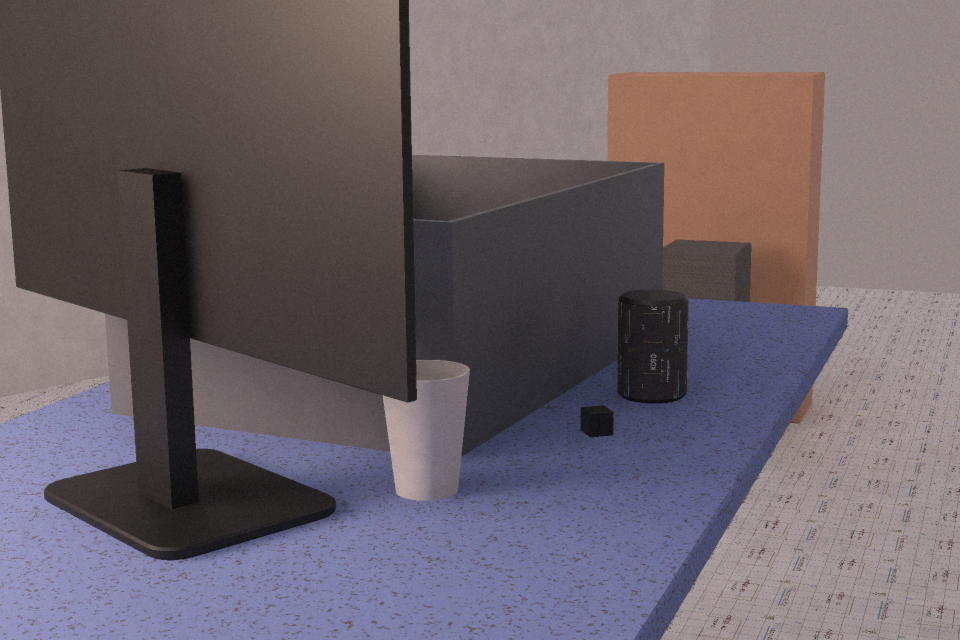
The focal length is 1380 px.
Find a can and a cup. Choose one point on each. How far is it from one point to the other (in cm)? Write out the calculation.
Can: pixel (652, 346), depth ≈ 143.7 cm
Cup: pixel (429, 431), depth ≈ 114.0 cm
Gap in the image plane ≈ 23.0 cm
Depth gap = 143.7 - 114.0 = 29.7 cm
Distance = sqrt(gap in the image plane^2 + depth gap^2) = sqrt(23.0^2 + 29.7^2) = 37.6 cm
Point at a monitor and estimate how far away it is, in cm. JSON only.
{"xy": [214, 223], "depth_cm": 105.3}
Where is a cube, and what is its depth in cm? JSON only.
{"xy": [597, 421], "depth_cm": 133.2}
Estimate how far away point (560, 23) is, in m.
5.701
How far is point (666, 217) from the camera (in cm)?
381.0
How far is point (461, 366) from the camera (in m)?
1.180
